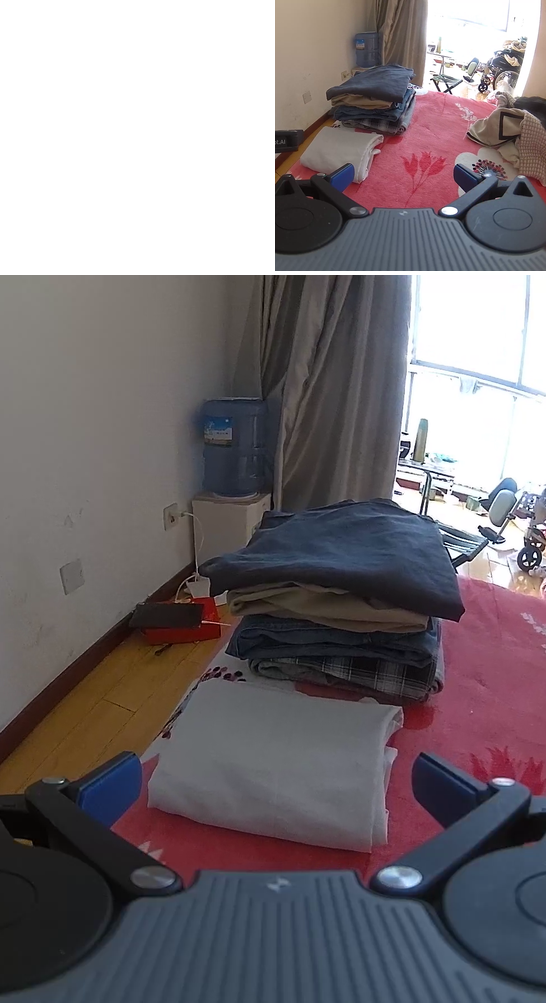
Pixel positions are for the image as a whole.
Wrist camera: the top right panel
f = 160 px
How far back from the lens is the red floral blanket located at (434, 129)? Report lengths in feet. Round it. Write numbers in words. two feet
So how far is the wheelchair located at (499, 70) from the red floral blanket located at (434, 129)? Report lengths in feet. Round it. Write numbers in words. six feet
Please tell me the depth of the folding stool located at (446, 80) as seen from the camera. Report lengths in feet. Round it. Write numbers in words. five feet
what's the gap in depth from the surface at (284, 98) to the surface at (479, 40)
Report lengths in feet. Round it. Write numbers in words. five feet
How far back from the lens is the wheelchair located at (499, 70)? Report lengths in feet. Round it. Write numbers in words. six feet
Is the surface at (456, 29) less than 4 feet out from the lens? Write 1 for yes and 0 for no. 0
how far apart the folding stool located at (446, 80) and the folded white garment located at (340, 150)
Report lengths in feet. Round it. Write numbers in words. five feet
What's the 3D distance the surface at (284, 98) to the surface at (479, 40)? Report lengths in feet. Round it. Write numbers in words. eleven feet
